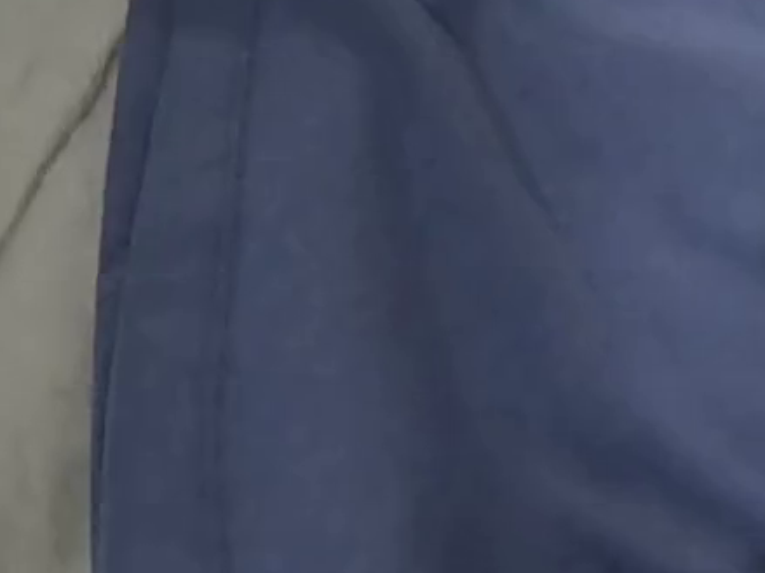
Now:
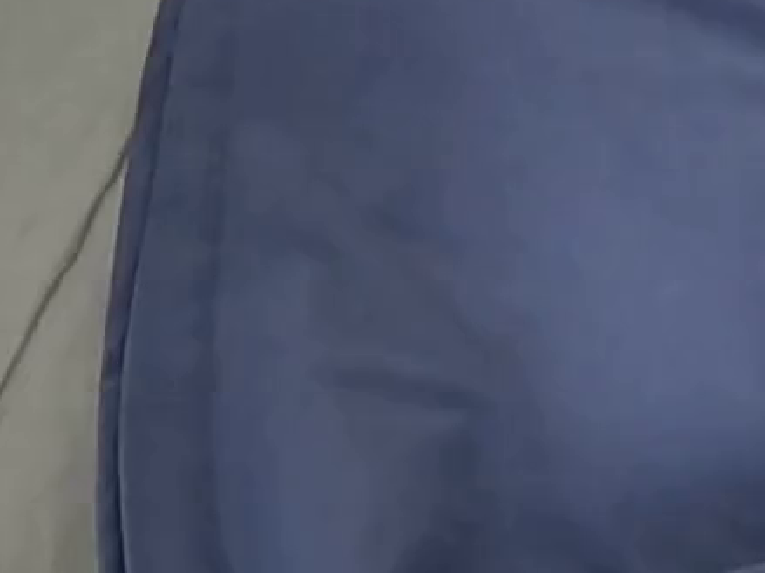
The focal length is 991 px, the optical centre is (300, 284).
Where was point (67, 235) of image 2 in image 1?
[76, 82]
